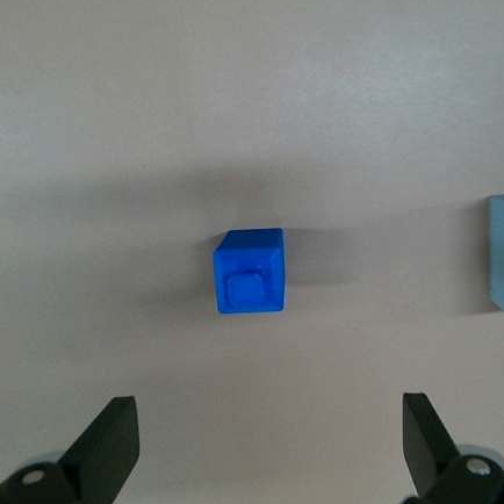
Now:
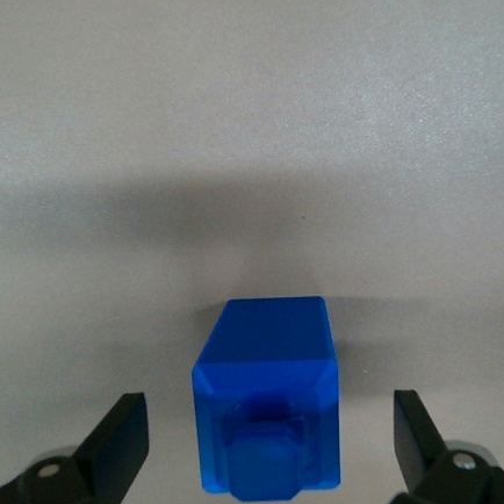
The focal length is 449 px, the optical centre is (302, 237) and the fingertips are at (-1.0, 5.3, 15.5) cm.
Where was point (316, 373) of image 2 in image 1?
[270, 253]
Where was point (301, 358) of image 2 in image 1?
[264, 248]
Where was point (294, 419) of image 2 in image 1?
[260, 273]
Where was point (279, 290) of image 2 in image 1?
[258, 225]
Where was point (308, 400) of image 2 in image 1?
[266, 264]
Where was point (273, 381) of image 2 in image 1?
[250, 257]
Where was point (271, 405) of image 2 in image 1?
[249, 267]
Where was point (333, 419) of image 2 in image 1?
[279, 275]
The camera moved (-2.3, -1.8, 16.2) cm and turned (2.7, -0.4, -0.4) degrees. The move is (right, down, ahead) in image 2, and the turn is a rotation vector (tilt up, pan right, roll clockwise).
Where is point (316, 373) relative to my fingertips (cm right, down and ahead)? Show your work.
In image 1: (270, 253)
Lens distortion: small
Without the rotation = (270, 253) rotated by (-2.7, 0.4, 0.4) degrees = (273, 274)
Parallax in y = 274 - 373 = -99 px
Pixels from centre = 274 - 237 = 37 px
Depth = (focal length * move down - pixels from centre * move ahead) / parallax = (449 * (-1.8) - 37 * 16.2) / (-99) = (-808.2 - 599.4) / (-99) = -1407.6 / (-99) = 14.2 cm
Right of the camera = (x - centre x) * depth / focal length = (316 - 302) * 14.2 / 449 = 0.4 cm
Down from the camera = (y - centre y) * depth / focal length = (373 - 237) * 14.2 / 449 = 4.3 cm
From the fingertips = (right, down, depth) - fingertips = (0.4, 4.3, 14.2) - (-1.0, 5.3, 15.5) = (1.4, -1.0, -1.3) cm
Between the fingers? maybe
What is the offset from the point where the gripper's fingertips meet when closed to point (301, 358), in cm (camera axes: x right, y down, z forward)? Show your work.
In image 1: (264, 248)
Lens distortion: small
Without the rotation = (264, 248) rotated by (-2.7, 0.4, 0.4) degrees = (267, 269)
Parallax in y = 269 - 358 = -89 px
Pixels from centre = 269 - 237 = 32 px
Depth = (focal length * move down - pixels from centre * move ahead) / parallax = (449 * (-1.8) - 32 * 16.2) / (-89) = (-808.2 - 518.4) / (-89) = -1326.6 / (-89) = 14.9 cm
Right of the camera = (x - centre x) * depth / focal length = (301 - 302) * 14.9 / 449 = 0.0 cm
Down from the camera = (y - centre y) * depth / focal length = (358 - 237) * 14.9 / 449 = 4.0 cm
From the fingertips = (right, down, depth) - fingertips = (0.0, 4.0, 14.9) - (-1.0, 5.3, 15.5) = (1.0, -1.3, -0.6) cm
Between the fingers? maybe
